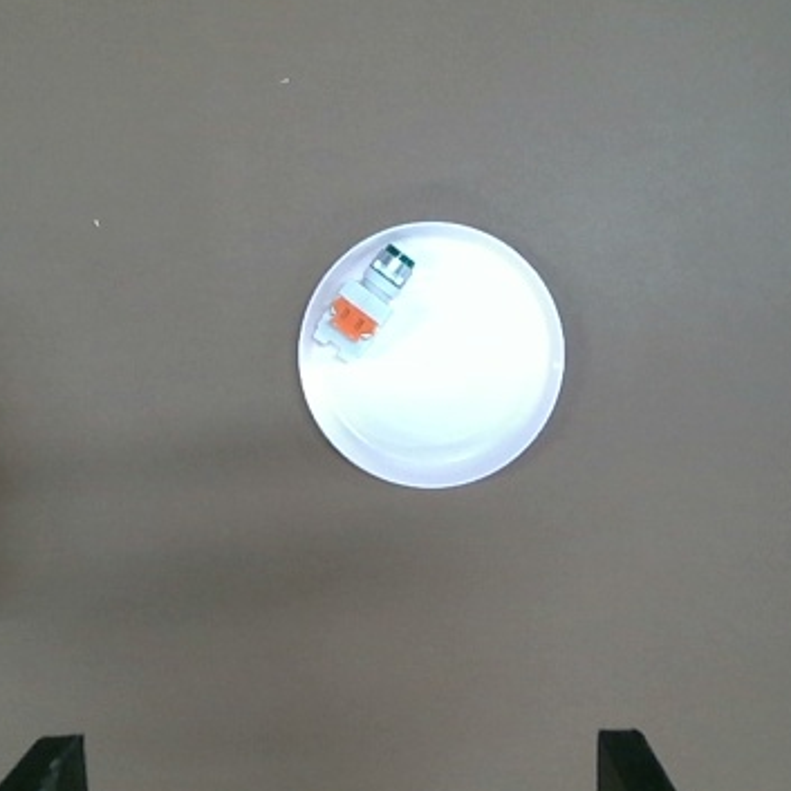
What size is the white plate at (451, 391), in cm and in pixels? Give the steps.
Physical size ≈ 18.5 cm
Edges: (431, 222), (431, 487)
Size in the image = 487 - 222 = 265 px
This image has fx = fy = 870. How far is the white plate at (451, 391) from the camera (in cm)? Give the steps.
Depth = focal length × physical size / size in the image = 870 × 18.5 / 265 = 60.7 cm
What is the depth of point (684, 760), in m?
0.650
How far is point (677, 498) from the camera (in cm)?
62.4
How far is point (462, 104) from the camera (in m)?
0.595
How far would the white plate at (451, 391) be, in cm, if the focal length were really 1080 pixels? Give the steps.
Depth = focal length × physical size / size in the image = 1080 × 18.5 / 265 = 75.4 cm
